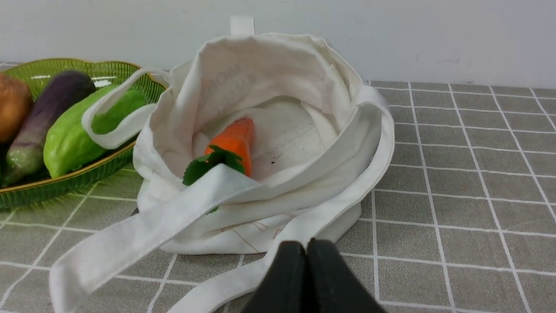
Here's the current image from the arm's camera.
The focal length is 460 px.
The range offset of the surface at (536, 133) beyond the surface at (12, 234) is 127mm.
The range offset of the surface at (199, 82) beyond the surface at (453, 261) is 58mm.
Out of the surface at (548, 192) and the surface at (107, 30), the one further from the camera is the surface at (107, 30).
